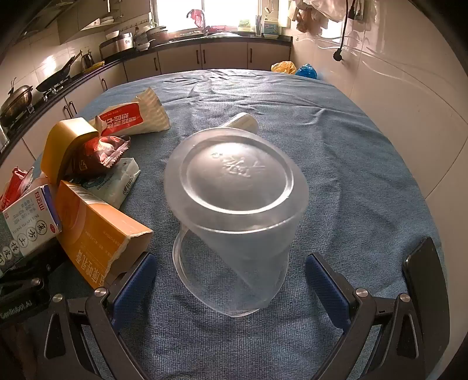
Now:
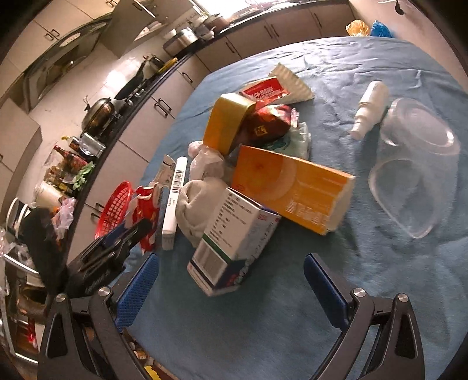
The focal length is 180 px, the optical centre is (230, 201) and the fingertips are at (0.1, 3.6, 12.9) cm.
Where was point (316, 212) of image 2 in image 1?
[94, 269]
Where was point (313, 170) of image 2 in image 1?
[98, 222]
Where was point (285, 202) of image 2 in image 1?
[76, 251]
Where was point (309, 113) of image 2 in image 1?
[154, 146]
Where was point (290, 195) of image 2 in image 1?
[79, 244]
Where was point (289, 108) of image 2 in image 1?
[120, 141]
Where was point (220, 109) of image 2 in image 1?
[53, 135]
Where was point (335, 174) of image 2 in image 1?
[115, 230]
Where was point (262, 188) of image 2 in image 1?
[65, 230]
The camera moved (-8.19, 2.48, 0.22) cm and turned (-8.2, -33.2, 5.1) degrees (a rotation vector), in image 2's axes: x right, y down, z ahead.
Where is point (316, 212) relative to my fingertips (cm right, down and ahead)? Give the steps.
In image 1: (94, 269)
Lens distortion: too large to triangulate
Estimated depth ≈ 11.8 cm
Right of the camera ≈ 6.1 cm
Down from the camera ≈ 0.8 cm
Offset = (right, down, depth) − fingertips = (6.1, 0.8, 11.8) − (0.1, 3.6, 12.9) = (6.0, -2.8, -1.1) cm
Would the fingertips close on that exact spot? no
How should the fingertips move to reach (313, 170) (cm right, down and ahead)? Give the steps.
In image 1: (98, 222)
Lens distortion: too large to triangulate
Estimated depth ≈ 12.3 cm
Right of the camera ≈ 6.2 cm
Down from the camera ≈ -2.4 cm
Offset = (right, down, depth) − fingertips = (6.2, -2.4, 12.3) − (0.1, 3.6, 12.9) = (6.1, -6.0, -0.6) cm
Would the fingertips close on that exact spot? no
